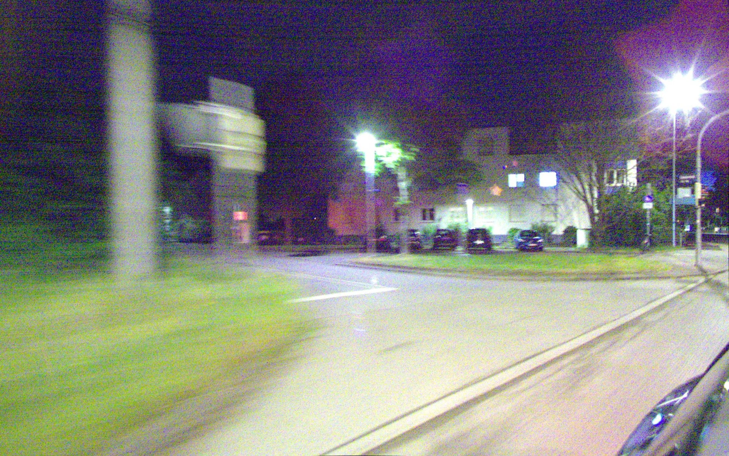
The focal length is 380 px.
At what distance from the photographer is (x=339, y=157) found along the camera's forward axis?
3287 centimetres

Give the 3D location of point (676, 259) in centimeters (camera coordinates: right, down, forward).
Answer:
(1326, 145, 1578)

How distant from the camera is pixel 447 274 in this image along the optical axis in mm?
13592

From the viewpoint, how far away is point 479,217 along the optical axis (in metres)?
36.5

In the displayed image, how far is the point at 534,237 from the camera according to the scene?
26.5 meters

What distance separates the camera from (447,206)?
37154mm

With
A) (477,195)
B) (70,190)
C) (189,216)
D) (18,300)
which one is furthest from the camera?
(189,216)

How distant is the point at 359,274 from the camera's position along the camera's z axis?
47.2ft

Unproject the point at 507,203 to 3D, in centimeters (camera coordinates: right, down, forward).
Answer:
(1410, -182, 3584)

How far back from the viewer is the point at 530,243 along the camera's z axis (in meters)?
26.5

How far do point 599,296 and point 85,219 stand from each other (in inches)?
507

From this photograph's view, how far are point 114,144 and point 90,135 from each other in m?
5.35

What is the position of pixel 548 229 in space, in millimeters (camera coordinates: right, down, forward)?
(16459, 492, 32841)

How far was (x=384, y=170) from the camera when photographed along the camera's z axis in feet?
75.8

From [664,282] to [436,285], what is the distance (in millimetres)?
6119

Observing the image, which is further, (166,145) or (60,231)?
(166,145)

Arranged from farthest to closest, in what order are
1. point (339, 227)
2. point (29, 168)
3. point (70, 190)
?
1. point (339, 227)
2. point (70, 190)
3. point (29, 168)

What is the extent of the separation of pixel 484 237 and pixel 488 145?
13.4 metres

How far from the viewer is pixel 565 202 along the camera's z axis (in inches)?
1359

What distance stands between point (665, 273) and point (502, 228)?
81.1 feet

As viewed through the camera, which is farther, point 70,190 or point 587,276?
point 587,276

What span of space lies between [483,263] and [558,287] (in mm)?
4436

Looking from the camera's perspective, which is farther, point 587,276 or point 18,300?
point 587,276
